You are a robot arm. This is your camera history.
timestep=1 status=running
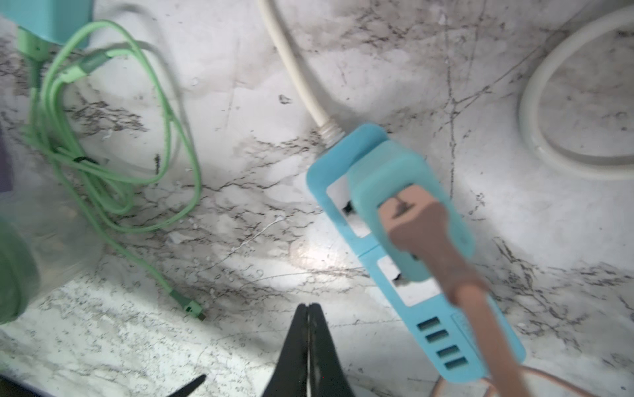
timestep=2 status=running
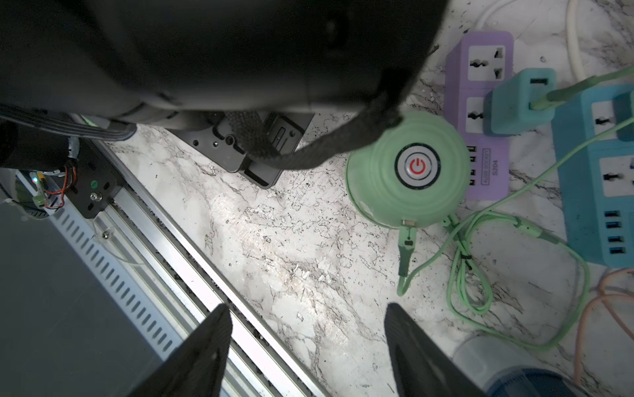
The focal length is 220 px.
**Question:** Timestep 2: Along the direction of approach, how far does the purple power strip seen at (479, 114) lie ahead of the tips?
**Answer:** about 173 mm

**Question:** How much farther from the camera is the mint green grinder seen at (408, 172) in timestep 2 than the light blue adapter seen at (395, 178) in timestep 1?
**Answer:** 84 mm

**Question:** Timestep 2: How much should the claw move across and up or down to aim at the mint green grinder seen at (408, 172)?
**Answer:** right 67 mm; up 32 mm

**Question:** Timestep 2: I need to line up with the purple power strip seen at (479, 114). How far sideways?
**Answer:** right 172 mm

